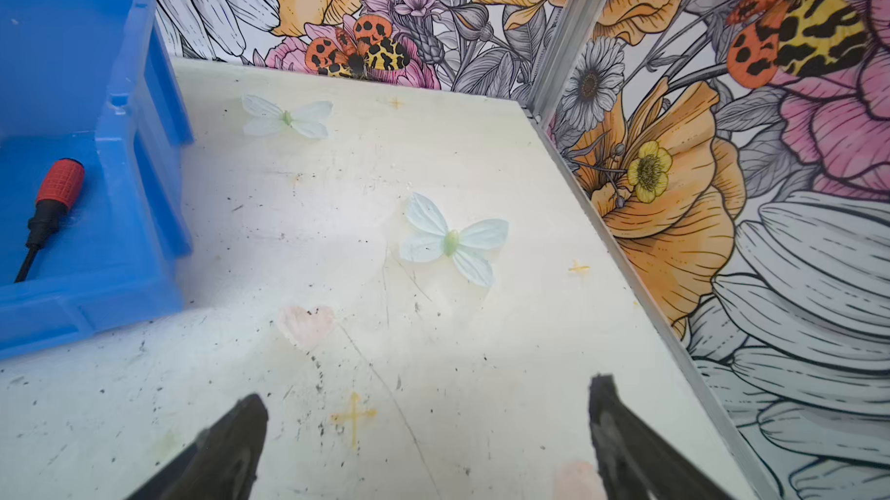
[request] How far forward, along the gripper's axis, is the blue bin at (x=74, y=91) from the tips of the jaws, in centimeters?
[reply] 23.9
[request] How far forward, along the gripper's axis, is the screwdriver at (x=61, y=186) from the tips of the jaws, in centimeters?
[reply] 16.8
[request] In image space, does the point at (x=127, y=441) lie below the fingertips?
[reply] yes
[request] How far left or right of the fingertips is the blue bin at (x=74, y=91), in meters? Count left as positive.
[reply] 0.300
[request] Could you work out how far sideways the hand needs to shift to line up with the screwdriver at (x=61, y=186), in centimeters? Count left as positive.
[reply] 26.8
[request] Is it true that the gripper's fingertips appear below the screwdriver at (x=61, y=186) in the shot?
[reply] yes
